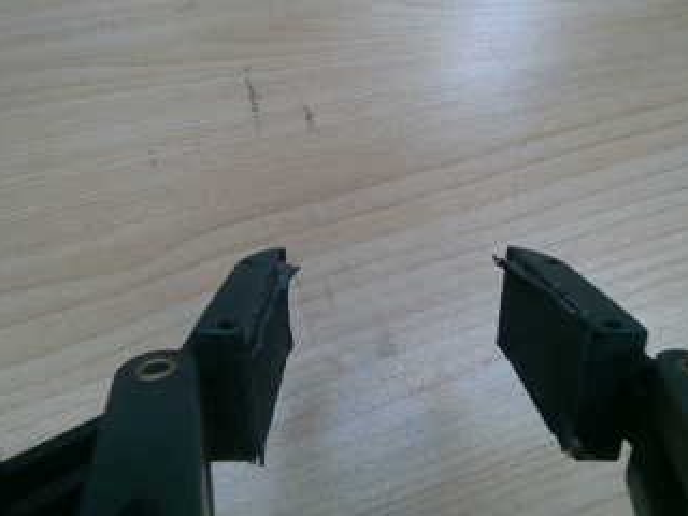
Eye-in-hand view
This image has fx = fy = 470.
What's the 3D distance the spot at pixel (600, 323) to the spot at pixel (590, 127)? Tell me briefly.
approx 14.6cm
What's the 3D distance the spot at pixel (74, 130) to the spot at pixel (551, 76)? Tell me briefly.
approx 20.3cm
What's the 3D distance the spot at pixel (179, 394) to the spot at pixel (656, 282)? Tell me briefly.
approx 15.4cm
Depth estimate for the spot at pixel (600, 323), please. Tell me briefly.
6.9cm from the camera.
